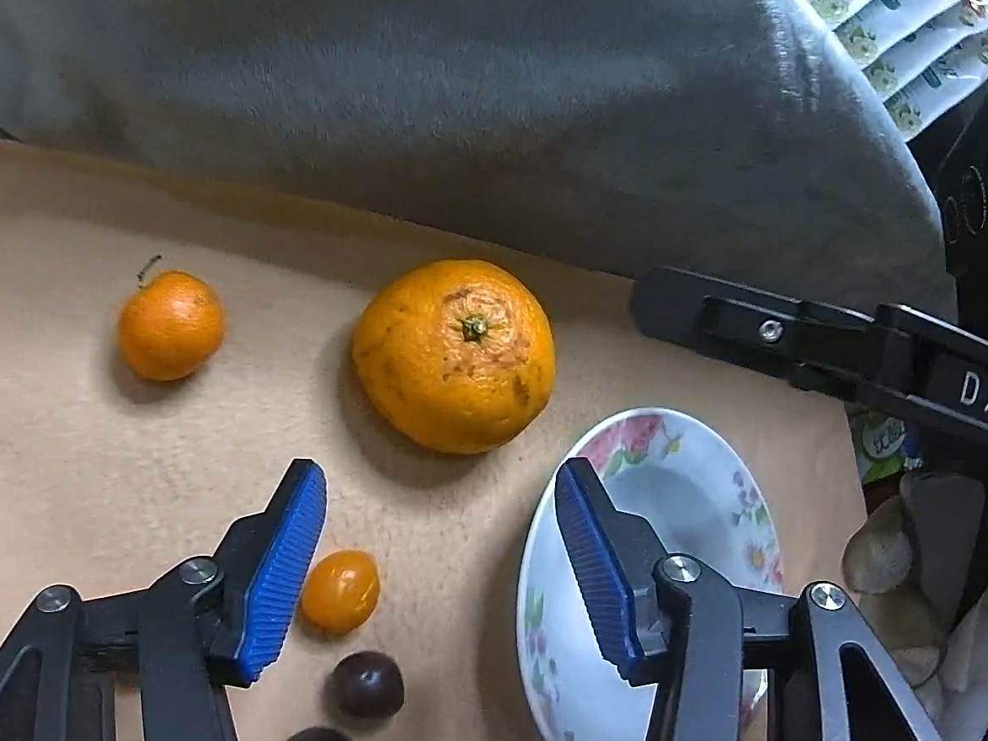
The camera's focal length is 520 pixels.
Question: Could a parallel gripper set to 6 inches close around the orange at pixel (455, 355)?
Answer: yep

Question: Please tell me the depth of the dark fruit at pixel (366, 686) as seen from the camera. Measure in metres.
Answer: The dark fruit at pixel (366, 686) sits about 0.132 metres away.

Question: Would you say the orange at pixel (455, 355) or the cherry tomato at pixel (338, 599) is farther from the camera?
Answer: The orange, by depth.

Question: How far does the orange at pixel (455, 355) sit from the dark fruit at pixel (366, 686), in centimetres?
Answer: I'd say 11.2 centimetres.

